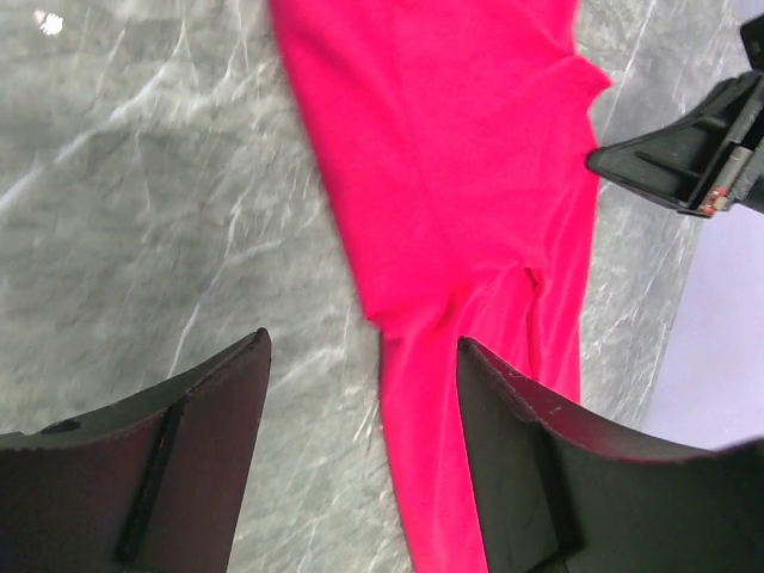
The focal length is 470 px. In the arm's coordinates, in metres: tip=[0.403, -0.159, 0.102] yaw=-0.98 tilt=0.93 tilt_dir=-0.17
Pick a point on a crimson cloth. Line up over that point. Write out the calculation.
Crimson cloth: pixel (444, 108)
Going straight down, the gripper lands at: (236, 290)
Error right in the picture ~ 0.119 m
Error up in the picture ~ 0.086 m
Picture right, in the arm's axes = (cos(yaw), sin(yaw)) = (cos(-0.98), sin(-0.98)) = (0.557, -0.830)
Picture up, in the arm's axes = (-sin(yaw), cos(yaw)) = (0.830, 0.557)
Move = error right * picture right + error up * picture up = 0.119 * (0.557, -0.830) + 0.086 * (0.830, 0.557) = (0.138, -0.051) m
Goal = tip + move = (0.403, -0.159) + (0.138, -0.051) = (0.541, -0.210) m
Distance to move = sqrt(0.138**2 + (-0.051)**2) = 0.147 m
Lined up already (within 0.02 m)? 0.147 >= 0.02, so no
